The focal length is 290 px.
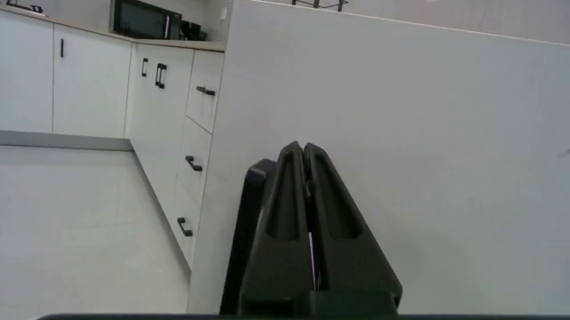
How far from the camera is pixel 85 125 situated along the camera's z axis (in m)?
1.628

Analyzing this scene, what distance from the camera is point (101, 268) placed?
943 millimetres

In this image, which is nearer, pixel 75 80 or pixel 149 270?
pixel 149 270

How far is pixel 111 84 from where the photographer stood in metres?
1.622

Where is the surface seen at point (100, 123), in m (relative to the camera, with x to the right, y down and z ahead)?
(-1.060, -0.223, 1.661)

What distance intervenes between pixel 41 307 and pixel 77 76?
1.219m

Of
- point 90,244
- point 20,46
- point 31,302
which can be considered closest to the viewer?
point 31,302

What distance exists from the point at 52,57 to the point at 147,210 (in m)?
0.939

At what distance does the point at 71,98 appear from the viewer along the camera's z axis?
1545mm

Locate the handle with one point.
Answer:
(248, 222)

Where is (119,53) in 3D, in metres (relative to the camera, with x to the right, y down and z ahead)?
(-0.912, -0.603, 1.597)

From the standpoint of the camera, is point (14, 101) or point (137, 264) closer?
point (137, 264)

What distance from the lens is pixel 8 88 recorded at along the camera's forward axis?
141.7 cm

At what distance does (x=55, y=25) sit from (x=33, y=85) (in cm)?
32.6

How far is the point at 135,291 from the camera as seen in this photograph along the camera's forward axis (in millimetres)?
877

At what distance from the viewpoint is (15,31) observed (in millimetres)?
1364

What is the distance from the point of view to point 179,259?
105.0 cm

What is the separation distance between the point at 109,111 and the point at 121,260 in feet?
3.349
